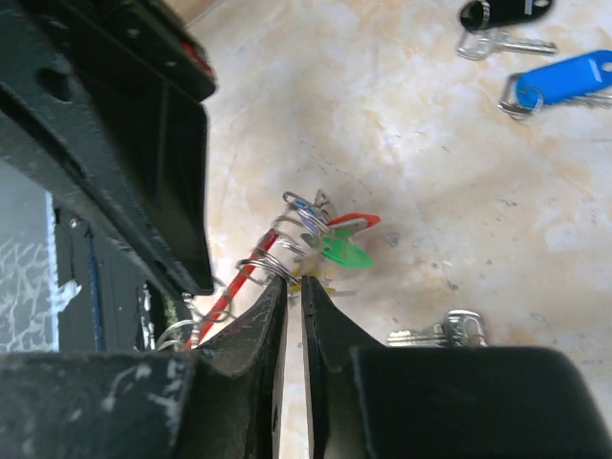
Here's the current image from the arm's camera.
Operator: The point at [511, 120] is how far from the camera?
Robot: 20.7 centimetres
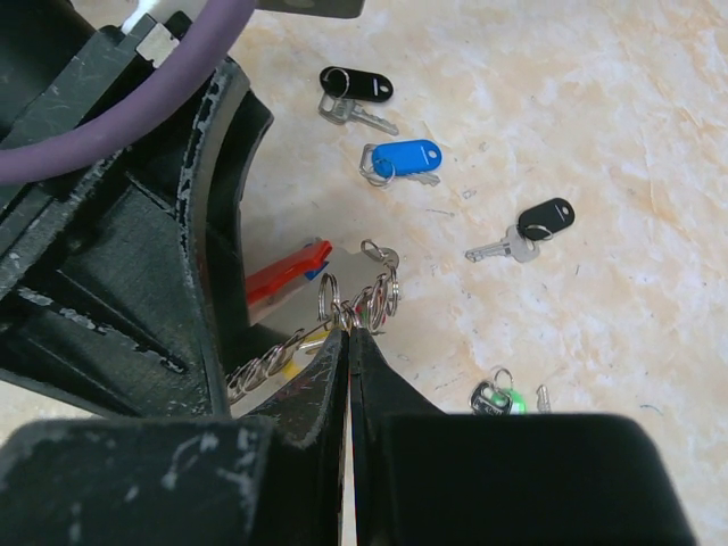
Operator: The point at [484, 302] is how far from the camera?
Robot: 28.0 centimetres
